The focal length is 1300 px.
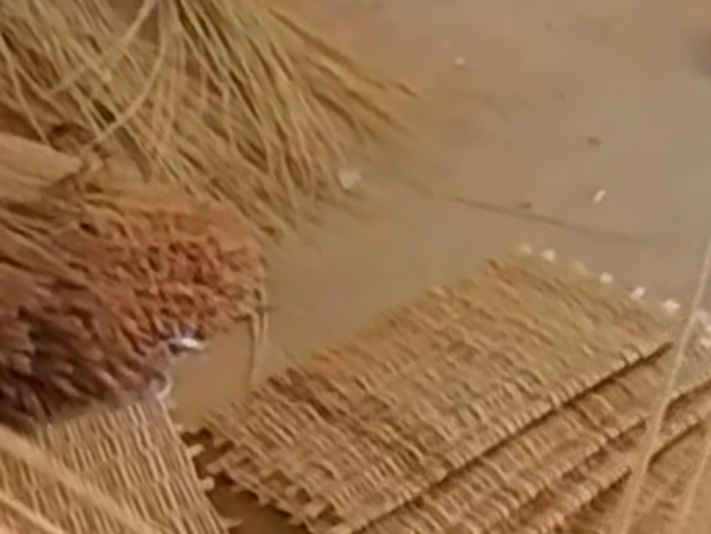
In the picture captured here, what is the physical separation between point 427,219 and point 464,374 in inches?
16.22

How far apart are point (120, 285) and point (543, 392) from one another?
0.496 meters

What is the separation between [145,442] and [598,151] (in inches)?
32.28

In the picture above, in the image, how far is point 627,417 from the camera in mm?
1357

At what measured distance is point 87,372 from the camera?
153.6cm

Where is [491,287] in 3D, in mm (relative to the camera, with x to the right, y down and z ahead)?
(165, 25, 1585)

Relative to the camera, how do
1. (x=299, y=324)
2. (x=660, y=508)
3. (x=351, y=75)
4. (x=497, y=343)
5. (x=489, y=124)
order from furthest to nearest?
(x=351, y=75), (x=489, y=124), (x=299, y=324), (x=497, y=343), (x=660, y=508)

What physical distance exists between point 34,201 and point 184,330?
264 mm

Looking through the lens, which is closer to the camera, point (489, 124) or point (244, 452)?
point (244, 452)

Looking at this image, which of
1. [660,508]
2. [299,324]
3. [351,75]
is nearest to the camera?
[660,508]

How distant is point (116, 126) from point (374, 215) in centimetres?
41.7

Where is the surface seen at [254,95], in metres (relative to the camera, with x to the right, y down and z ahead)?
(-0.177, -0.300, 2.279)

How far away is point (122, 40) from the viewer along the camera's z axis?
7.595 feet

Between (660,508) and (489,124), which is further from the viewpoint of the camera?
(489,124)

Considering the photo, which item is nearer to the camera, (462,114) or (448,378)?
(448,378)

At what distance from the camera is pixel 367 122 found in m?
2.112

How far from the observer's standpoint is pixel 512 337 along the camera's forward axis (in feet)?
4.886

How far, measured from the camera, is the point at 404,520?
49.46 inches

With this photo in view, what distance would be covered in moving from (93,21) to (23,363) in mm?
1179

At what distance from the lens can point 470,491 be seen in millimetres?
1289

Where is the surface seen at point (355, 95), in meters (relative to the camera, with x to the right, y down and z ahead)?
(0.000, -0.278, 2.122)

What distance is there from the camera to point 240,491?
1.362m

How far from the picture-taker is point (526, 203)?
1.837m
